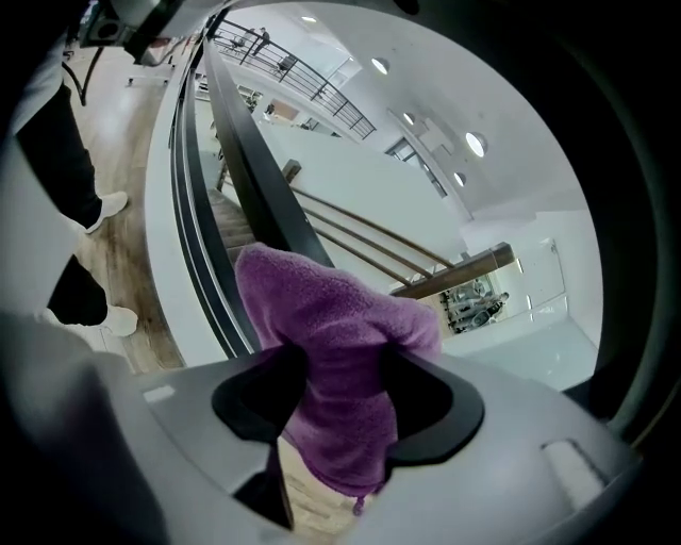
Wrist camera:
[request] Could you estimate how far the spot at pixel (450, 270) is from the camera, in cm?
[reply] 120.3 centimeters
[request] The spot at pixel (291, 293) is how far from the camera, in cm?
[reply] 8.5 centimeters
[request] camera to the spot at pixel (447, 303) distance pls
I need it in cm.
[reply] 392.1 centimeters
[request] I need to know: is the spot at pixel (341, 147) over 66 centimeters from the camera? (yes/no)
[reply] yes
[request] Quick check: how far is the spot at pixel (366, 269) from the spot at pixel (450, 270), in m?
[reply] 0.820 meters
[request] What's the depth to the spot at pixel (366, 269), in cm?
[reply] 169.5 centimeters
